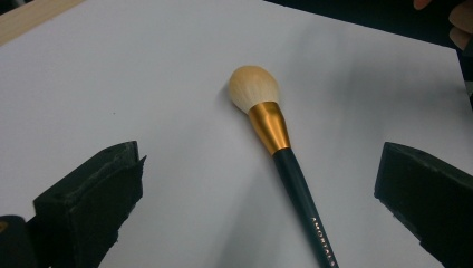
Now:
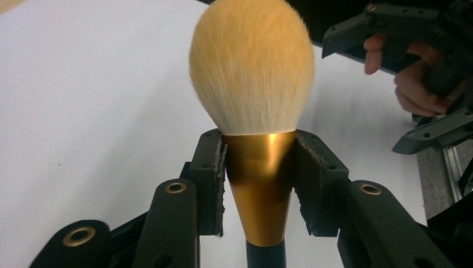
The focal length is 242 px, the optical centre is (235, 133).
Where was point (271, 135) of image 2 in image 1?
moved
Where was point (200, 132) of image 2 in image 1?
hidden
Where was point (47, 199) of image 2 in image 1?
[102, 138]
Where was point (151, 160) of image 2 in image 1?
[192, 111]
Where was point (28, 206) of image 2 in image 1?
[87, 142]
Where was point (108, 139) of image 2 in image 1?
[154, 94]
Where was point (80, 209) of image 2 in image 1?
hidden
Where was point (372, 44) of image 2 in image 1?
out of view
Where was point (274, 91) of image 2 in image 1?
moved
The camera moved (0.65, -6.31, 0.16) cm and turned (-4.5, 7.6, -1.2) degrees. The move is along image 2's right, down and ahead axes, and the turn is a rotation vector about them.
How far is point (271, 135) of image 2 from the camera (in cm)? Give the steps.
In image 1: it moved, so can't triangulate
Depth by eye ~ 7.9 cm
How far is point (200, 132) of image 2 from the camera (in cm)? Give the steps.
In image 1: hidden, so can't triangulate
Depth by eye ~ 24.1 cm
